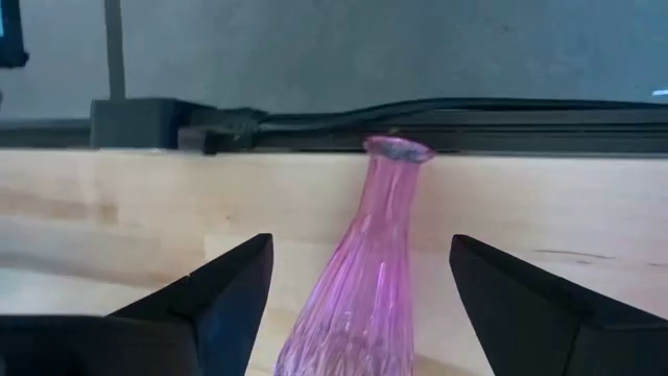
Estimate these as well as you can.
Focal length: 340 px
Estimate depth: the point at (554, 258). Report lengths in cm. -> 16.4 cm
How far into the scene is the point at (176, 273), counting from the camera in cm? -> 22.4 cm
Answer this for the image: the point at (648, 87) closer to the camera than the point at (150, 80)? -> yes
